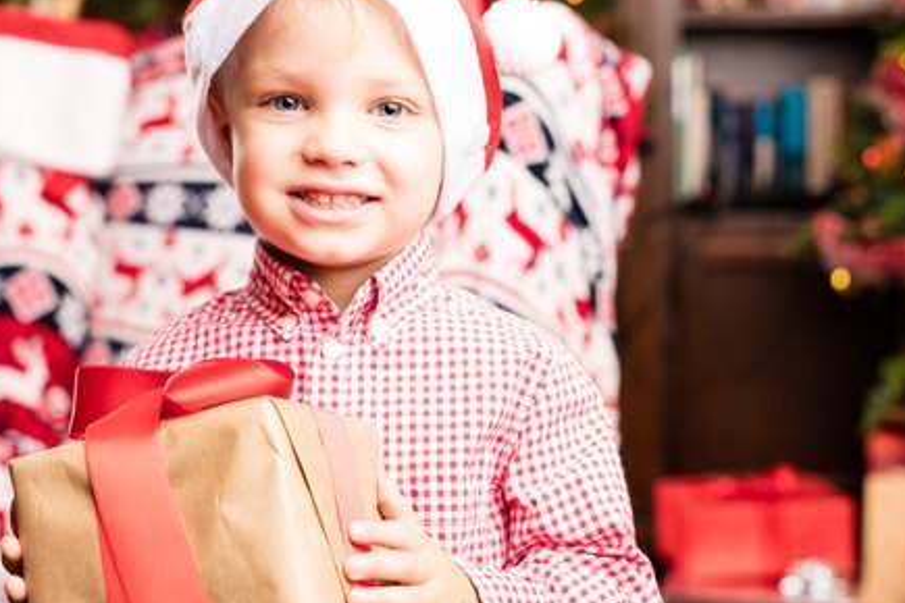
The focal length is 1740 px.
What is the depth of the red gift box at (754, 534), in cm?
293.4
